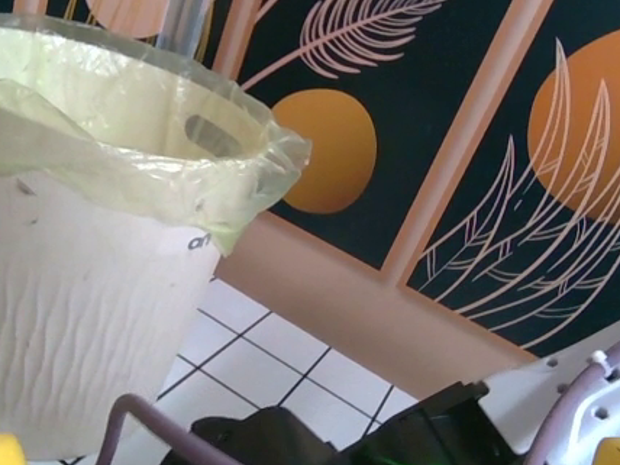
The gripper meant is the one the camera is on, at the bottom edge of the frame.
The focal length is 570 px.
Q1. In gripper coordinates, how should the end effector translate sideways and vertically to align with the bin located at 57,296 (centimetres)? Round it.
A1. 17 cm left; 13 cm down

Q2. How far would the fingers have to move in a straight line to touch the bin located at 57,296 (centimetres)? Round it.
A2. about 35 cm

